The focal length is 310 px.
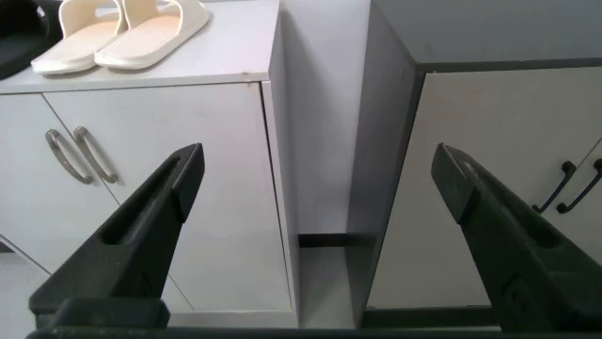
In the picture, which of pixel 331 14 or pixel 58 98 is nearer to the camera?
pixel 58 98

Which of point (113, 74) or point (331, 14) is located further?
point (331, 14)

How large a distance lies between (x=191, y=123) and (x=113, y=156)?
5.56 inches

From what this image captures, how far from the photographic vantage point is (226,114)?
426 millimetres

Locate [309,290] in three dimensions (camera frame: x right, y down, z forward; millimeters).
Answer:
(33, 400, 1009)

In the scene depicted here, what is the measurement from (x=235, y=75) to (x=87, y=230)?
451mm

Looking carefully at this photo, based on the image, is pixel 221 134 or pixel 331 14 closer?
pixel 221 134

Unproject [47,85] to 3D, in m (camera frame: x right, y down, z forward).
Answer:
(-0.313, -0.103, 0.379)

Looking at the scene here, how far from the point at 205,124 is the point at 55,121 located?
0.655 feet

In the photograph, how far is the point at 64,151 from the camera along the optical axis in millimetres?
451

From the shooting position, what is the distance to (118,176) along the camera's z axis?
0.49 meters

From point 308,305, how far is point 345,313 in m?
0.12

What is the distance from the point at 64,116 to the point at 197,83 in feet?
0.62

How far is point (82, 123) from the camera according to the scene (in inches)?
16.54

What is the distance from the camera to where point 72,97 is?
1.289 feet

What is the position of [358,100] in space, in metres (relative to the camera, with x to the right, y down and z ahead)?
(0.148, -0.172, 0.777)

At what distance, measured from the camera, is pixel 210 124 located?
0.43m

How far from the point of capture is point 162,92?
1.301 feet

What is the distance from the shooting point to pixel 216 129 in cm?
44.1

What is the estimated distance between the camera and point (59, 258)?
0.66m

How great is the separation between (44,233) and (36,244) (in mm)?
56
